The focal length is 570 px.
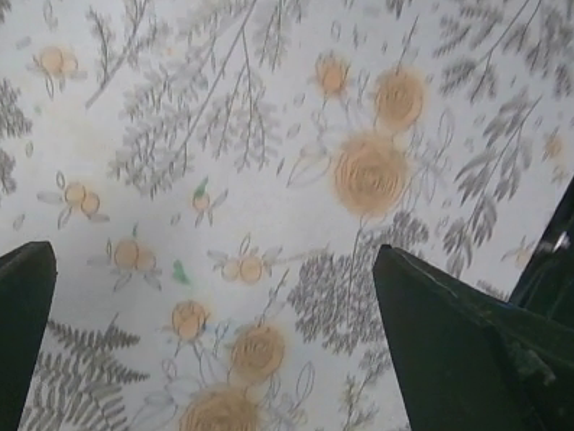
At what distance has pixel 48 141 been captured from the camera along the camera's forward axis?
0.24 meters

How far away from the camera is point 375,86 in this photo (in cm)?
29.2

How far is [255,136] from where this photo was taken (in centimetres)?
27.4

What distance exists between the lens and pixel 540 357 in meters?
0.08

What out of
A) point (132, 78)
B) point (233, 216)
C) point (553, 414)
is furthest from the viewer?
point (233, 216)

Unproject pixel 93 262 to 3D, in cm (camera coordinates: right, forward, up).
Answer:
(-9.0, 25.6, -2.2)

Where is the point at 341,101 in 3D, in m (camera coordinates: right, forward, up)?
(0.027, 0.287, 0.057)

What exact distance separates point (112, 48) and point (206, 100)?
1.94 inches

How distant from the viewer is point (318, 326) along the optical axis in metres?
0.30

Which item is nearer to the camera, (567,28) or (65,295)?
(65,295)

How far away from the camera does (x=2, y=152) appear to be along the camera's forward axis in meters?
0.24

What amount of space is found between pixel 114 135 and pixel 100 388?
12.0cm

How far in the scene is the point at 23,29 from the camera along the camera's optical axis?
235 millimetres

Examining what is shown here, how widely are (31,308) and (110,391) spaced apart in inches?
5.97

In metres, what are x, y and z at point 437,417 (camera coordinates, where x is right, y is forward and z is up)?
(0.029, 0.115, -0.039)

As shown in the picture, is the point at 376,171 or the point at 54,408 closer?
the point at 54,408

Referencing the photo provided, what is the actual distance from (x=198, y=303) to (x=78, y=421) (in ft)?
0.26

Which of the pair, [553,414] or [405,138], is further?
[405,138]

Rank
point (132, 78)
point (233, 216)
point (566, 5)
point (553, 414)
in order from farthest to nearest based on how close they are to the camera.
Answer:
point (566, 5), point (233, 216), point (132, 78), point (553, 414)

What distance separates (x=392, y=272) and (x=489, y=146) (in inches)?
7.88

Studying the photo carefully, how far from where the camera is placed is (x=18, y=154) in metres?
0.24

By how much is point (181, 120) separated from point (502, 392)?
203mm

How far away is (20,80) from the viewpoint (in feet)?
0.78
